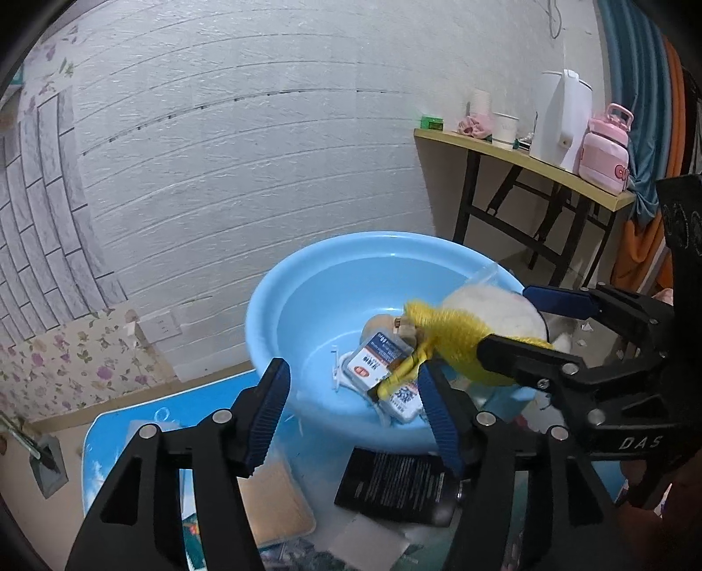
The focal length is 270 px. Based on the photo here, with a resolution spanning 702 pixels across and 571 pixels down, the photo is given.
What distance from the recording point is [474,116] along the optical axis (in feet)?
1.909

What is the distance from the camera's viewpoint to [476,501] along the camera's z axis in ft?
0.139

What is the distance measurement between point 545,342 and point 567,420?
55 mm

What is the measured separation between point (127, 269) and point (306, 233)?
1.634 ft

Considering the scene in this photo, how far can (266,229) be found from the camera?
0.647m

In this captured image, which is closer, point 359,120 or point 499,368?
point 499,368

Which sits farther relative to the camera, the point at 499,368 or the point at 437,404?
the point at 499,368

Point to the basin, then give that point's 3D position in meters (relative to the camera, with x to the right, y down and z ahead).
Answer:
(281, 289), at (-0.067, -0.004, 0.249)

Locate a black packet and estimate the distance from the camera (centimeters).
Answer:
[395, 486], 15.6 centimeters

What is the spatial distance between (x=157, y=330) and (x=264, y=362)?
0.685 meters

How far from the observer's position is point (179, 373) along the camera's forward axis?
73.8 cm

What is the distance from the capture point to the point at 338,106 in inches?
21.33

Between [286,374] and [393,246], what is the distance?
23.5cm

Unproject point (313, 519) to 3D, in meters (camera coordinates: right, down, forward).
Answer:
(-0.028, 0.163, 0.143)

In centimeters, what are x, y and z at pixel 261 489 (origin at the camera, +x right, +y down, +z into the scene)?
(-6.9, 14.9, 15.6)

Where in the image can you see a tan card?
[274,501]

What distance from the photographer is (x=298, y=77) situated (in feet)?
1.496

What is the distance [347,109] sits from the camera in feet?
1.827

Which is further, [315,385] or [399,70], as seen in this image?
[399,70]

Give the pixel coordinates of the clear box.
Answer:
[384, 374]

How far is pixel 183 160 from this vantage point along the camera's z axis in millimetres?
446
